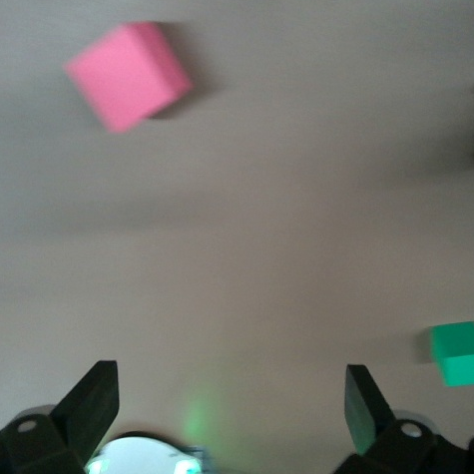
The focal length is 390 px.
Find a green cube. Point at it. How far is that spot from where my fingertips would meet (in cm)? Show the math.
Where the fingertips would meet: at (232, 384), depth ≈ 16.4 cm
Green cube: at (463, 354), depth ≈ 42.5 cm
Ahead = object depth - fingertip depth = 42.5 - 16.4 = 26.1 cm
Right of the fingertips ≈ 23.9 cm
Down from the fingertips ≈ 6.6 cm
Straight-line distance = sqrt(ahead^2 + right^2 + down^2) = sqrt(26.1^2 + 23.9^2 + 6.6^2) = 36.0 cm
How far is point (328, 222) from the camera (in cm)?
40.6
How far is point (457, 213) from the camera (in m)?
0.391
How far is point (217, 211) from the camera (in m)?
0.409
